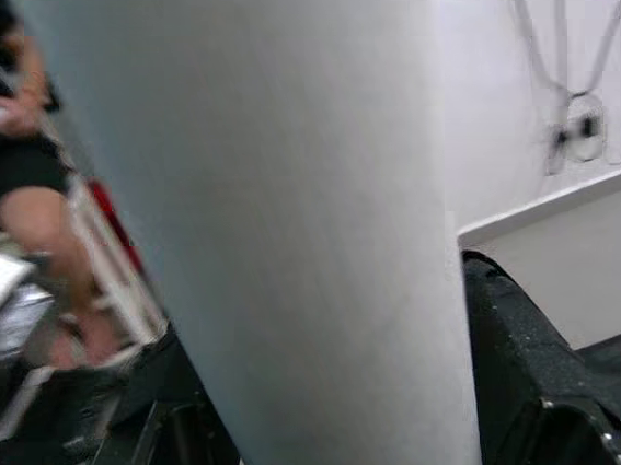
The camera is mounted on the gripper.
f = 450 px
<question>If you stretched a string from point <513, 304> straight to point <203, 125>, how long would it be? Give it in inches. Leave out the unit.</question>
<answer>2</answer>
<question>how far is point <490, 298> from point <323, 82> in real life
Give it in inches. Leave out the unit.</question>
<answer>2</answer>
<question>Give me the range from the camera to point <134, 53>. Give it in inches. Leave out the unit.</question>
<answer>2</answer>
